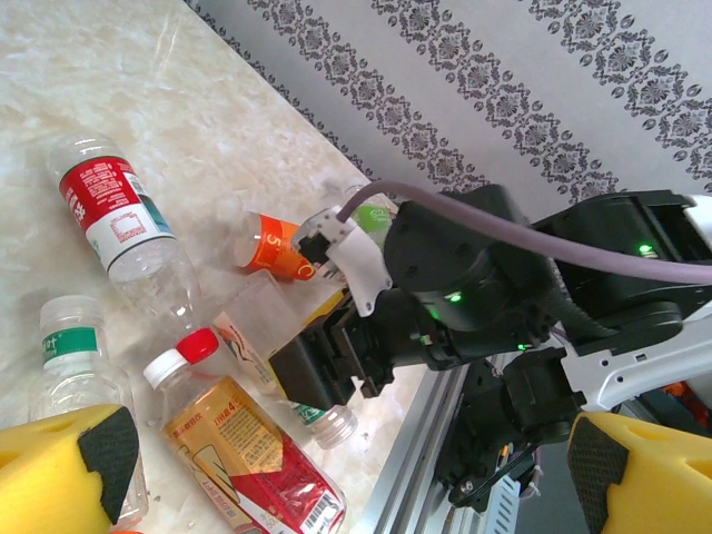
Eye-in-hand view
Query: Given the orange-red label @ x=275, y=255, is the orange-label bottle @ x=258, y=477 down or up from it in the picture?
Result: down
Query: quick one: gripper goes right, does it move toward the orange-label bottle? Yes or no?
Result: no
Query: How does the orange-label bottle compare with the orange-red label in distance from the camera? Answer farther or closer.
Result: closer
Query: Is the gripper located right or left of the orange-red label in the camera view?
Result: right
